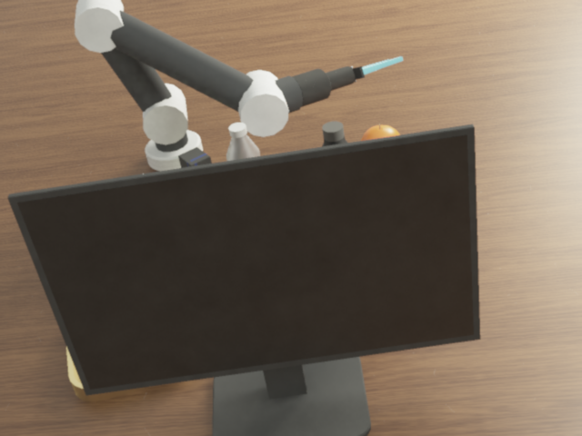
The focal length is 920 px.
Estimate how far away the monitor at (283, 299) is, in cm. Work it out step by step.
True size ≈ 54.6 cm
Opposite edges: (62, 333), (477, 270)
Size in the image = √((477 - 62)² + (333 - 270)²) = 420 px
Depth = focal length · true size / size in the image = 920 · 54.6 / 420 = 119.6 cm
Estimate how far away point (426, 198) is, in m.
1.107
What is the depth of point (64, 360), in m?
1.452
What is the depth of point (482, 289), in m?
1.446
